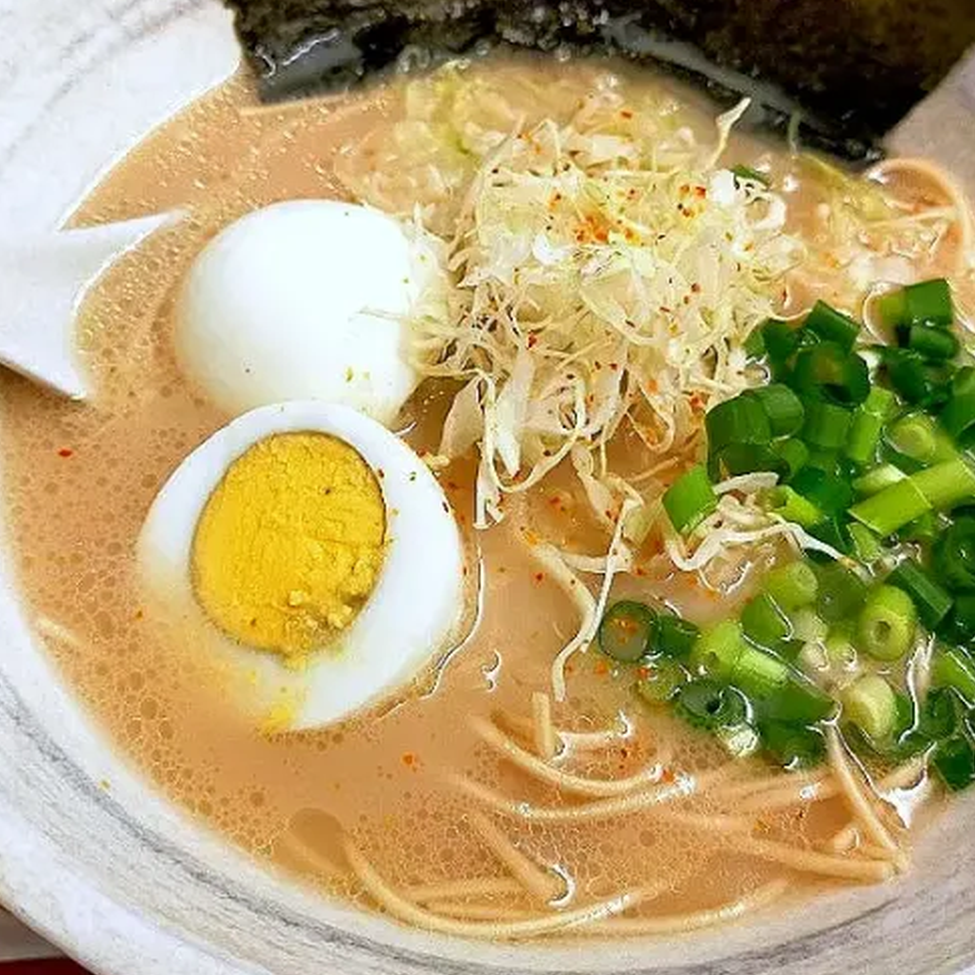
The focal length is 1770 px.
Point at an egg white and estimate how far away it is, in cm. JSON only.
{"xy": [380, 622], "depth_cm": 23.2}
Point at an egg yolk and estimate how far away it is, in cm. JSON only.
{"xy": [290, 543], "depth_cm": 23.1}
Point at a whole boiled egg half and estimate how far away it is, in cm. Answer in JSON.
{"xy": [308, 561], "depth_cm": 23.0}
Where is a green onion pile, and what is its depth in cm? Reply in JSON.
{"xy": [901, 541], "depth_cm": 25.0}
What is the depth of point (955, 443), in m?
0.255
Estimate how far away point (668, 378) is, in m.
0.256
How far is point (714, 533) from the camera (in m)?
0.246
